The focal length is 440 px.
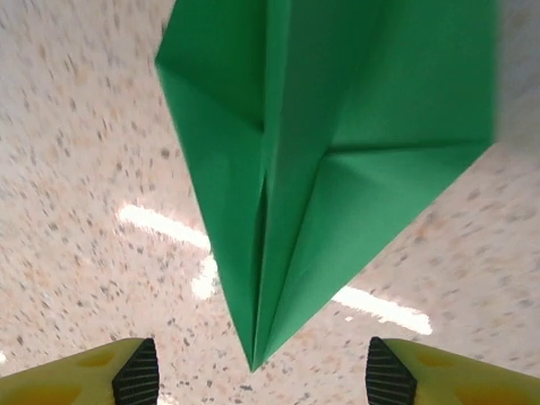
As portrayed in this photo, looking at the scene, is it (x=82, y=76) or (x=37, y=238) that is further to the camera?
(x=37, y=238)

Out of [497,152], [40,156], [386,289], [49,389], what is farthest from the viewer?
[40,156]

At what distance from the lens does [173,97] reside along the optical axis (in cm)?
12.8

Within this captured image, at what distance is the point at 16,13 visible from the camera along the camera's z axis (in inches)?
7.06

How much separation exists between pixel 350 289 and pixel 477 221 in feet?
0.174

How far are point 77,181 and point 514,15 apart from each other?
7.01 inches

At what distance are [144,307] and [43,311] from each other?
0.059 meters

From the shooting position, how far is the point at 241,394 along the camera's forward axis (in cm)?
20.3

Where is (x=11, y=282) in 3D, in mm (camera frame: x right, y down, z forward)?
(-131, 41, 220)

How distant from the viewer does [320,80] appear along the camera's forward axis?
139mm

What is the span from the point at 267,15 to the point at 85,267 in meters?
0.144

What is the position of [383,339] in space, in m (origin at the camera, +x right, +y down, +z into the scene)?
(0.022, 0.026, 0.086)

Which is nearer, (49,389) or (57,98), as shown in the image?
(49,389)

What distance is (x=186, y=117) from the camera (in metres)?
0.133

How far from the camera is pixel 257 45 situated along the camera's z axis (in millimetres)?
132

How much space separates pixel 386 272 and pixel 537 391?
0.341 ft

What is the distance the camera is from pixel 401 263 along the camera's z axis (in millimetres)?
168

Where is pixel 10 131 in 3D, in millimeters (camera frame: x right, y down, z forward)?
(-118, -32, 196)

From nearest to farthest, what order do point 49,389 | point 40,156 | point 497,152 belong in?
1. point 49,389
2. point 497,152
3. point 40,156

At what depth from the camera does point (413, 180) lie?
5.94 inches

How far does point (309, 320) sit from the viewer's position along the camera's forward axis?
185 millimetres

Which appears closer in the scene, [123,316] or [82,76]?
[82,76]

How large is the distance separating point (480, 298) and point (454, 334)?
18 millimetres
